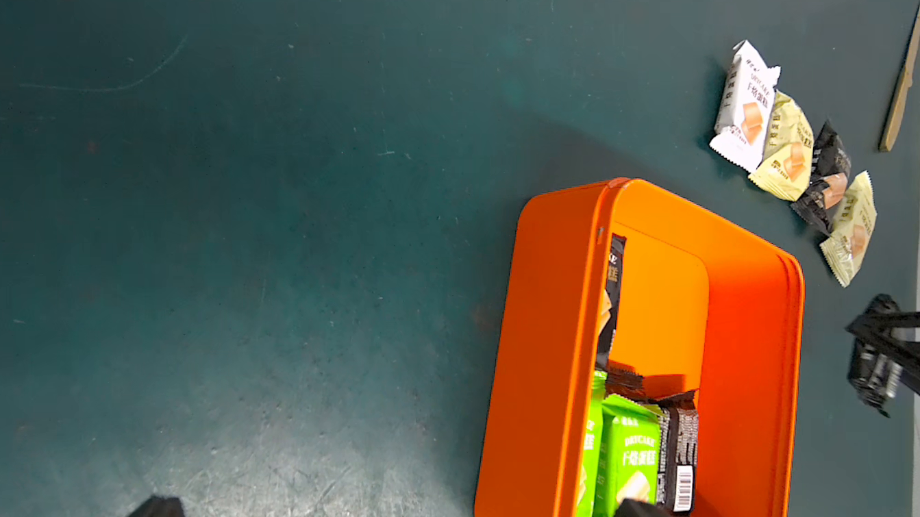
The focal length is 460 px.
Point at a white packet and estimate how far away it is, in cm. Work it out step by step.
Position in the image: (752, 80)
Edge pixels: (733, 162), (760, 56)
Apparent size = √((760 − 733)² + (162 − 56)²) = 109 px
Physical size ≈ 8.2 cm
Distance from the camera = focal length × physical size / apparent size = 460 × 8.2 / 109 = 34.6 cm
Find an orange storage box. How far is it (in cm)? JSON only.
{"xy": [711, 305], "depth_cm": 32.1}
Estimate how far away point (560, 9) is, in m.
0.268
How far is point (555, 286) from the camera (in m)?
0.217
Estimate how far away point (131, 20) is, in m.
0.168
